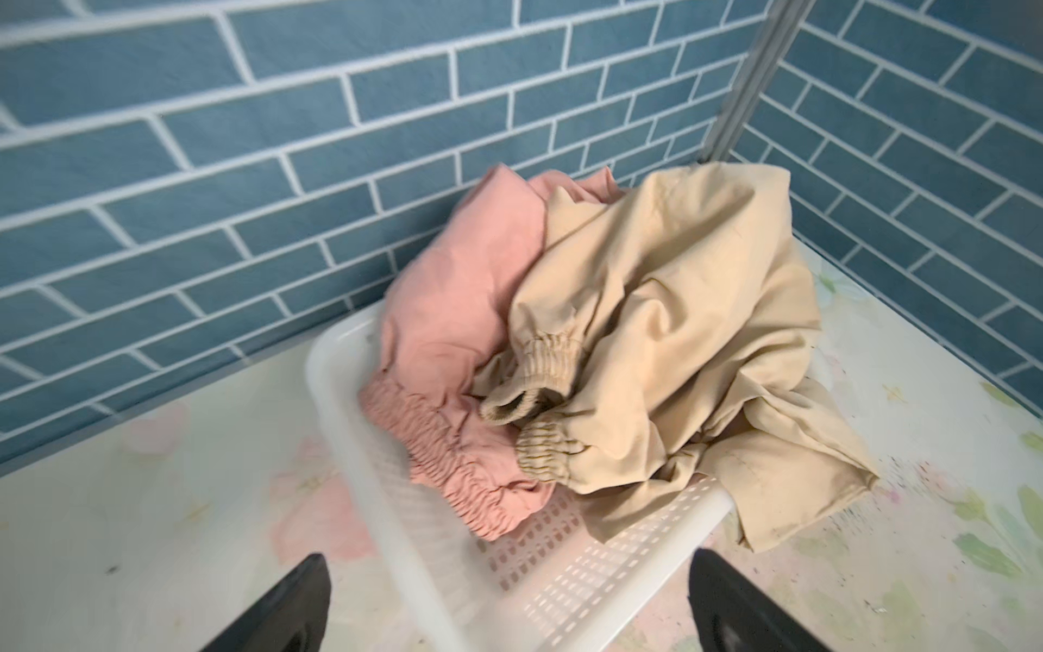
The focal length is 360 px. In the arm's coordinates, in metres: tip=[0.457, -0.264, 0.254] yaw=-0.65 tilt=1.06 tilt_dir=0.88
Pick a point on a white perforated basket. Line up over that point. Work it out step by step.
White perforated basket: at (541, 589)
Spot straight below the gripper: (483, 603)
Error right in the image ≈ 0.048 m
Error up in the image ≈ 0.009 m
Image right, in the arm's axes = (cos(yaw), sin(yaw)) = (cos(-0.65), sin(-0.65)) = (0.796, -0.605)
Image up, in the arm's axes = (-sin(yaw), cos(yaw)) = (0.605, 0.796)
Move = error right × image right + error up × image up = 0.048 × (0.796, -0.605) + 0.009 × (0.605, 0.796) = (0.044, -0.022) m
Goal = tip + move = (0.457, -0.264) + (0.044, -0.022) = (0.501, -0.286) m
Distance to move = √(0.044² + (-0.022)²) = 0.049 m
Lined up before the move (within 0.02 m)? 0.049 ≥ 0.02, so no
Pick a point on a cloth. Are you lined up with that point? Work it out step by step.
Cloth: at (664, 311)
Spot straight below the gripper: (483, 603)
Error right in the image ≈ 0.118 m
Error up in the image ≈ 0.152 m
Image right, in the arm's axes = (cos(yaw), sin(yaw)) = (cos(-0.65), sin(-0.65)) = (0.796, -0.605)
Image up, in the arm's axes = (-sin(yaw), cos(yaw)) = (0.605, 0.796)
Move = error right × image right + error up × image up = 0.118 × (0.796, -0.605) + 0.152 × (0.605, 0.796) = (0.186, 0.050) m
Goal = tip + move = (0.457, -0.264) + (0.186, 0.050) = (0.643, -0.214) m
Distance to move = √(0.186² + 0.050²) = 0.193 m
Lined up (within 0.02 m)? 0.193 ≥ 0.02, so no
